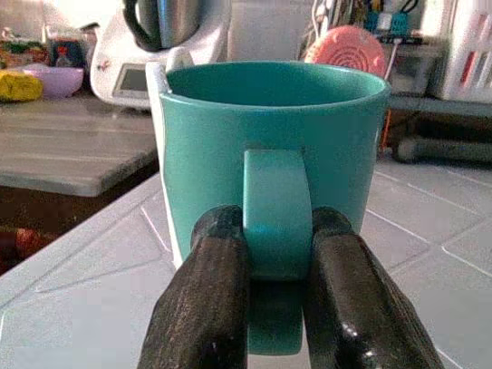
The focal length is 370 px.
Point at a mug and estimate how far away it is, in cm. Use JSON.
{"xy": [274, 140], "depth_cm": 9.6}
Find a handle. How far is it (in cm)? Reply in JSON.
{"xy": [149, 40], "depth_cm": 77.1}
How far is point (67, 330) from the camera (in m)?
0.202
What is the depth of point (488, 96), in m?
0.587
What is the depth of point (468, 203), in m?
0.417
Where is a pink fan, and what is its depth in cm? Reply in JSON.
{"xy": [348, 45], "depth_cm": 56.8}
